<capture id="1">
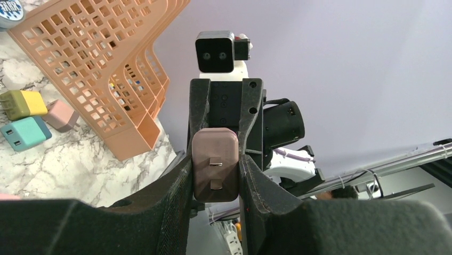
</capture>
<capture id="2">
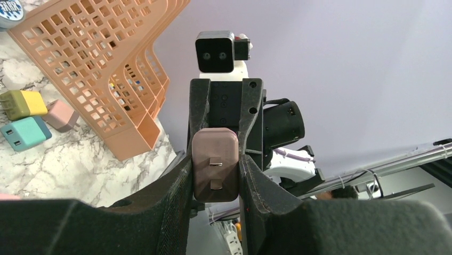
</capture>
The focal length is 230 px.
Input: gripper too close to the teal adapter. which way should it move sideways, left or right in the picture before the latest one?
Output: right
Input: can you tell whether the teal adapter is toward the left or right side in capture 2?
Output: left
